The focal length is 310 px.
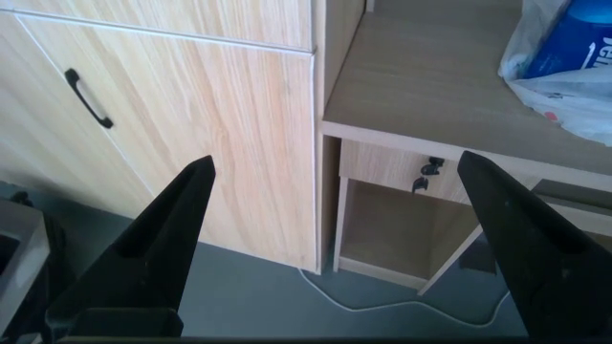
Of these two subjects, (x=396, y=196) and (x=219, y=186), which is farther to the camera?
(x=396, y=196)

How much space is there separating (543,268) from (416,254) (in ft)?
3.036

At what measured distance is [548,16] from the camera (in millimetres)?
514

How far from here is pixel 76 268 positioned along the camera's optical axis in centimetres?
111.6

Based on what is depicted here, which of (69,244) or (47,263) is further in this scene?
(69,244)

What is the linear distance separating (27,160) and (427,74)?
112.0 centimetres

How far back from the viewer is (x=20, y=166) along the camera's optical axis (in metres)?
1.011

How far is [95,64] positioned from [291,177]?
14.49 inches

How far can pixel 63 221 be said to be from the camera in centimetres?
122.7

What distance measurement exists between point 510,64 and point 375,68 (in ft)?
0.681

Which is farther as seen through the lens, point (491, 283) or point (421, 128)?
point (491, 283)

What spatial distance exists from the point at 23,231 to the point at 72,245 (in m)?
0.160

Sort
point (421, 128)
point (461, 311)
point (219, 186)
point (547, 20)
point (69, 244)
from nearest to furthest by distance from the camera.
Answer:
point (421, 128) → point (547, 20) → point (219, 186) → point (461, 311) → point (69, 244)

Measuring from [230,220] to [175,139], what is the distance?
0.295 m

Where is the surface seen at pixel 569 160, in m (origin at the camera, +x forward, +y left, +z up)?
(0.413, -0.350, 0.024)

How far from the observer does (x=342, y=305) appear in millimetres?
990

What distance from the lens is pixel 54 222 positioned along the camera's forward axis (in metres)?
1.113

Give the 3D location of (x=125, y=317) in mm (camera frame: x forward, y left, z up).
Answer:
(67, 38, -30)

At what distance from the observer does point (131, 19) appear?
0.411 meters

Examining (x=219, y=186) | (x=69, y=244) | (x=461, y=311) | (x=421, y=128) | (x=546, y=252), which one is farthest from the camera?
(x=69, y=244)

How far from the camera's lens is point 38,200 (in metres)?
1.283

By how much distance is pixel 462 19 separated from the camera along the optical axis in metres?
0.618

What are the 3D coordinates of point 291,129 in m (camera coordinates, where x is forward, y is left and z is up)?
(0.489, 0.019, 0.075)
